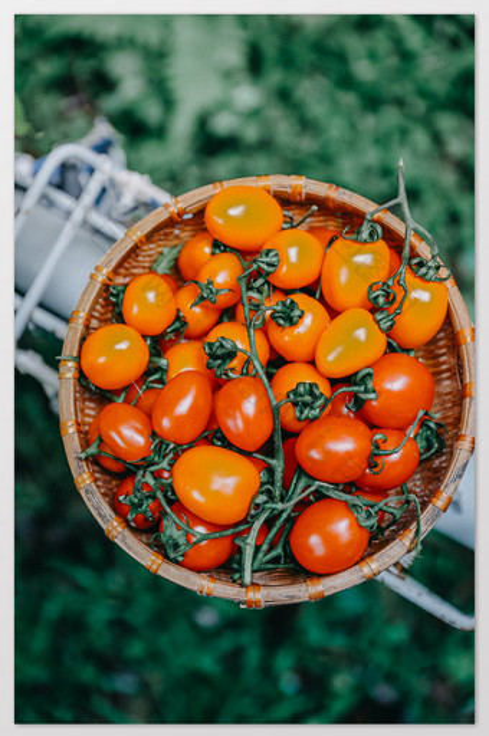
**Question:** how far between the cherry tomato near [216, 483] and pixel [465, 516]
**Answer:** The direct distance between the cherry tomato near [216, 483] and pixel [465, 516] works out to 15.5 centimetres.

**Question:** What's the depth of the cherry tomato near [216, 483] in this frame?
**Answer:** Measured from the camera, the cherry tomato near [216, 483] is 47.0 centimetres away.

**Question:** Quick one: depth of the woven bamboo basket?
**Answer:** By my estimate, the woven bamboo basket is 54.3 centimetres from the camera.

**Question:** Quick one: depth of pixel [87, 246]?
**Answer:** The camera is separated from pixel [87, 246] by 57.4 centimetres.

